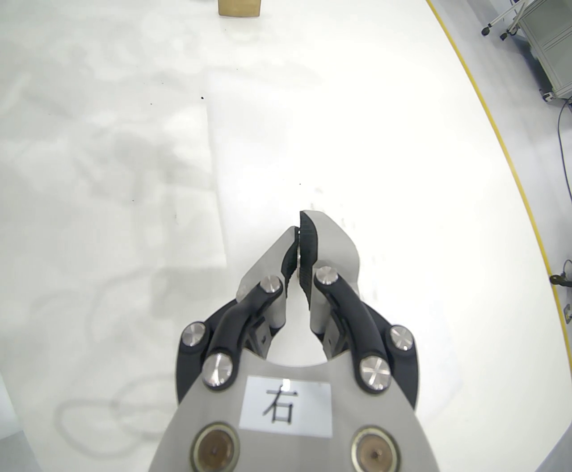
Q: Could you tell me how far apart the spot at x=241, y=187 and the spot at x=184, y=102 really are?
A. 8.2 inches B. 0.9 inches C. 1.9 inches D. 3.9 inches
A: D
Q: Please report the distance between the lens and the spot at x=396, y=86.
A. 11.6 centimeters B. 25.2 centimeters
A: B
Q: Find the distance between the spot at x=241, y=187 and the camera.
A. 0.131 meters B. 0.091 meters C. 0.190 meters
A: C
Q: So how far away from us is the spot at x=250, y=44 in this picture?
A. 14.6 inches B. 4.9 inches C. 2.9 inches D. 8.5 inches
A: D
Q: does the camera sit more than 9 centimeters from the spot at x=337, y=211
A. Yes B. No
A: A
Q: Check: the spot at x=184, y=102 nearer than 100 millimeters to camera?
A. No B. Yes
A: A
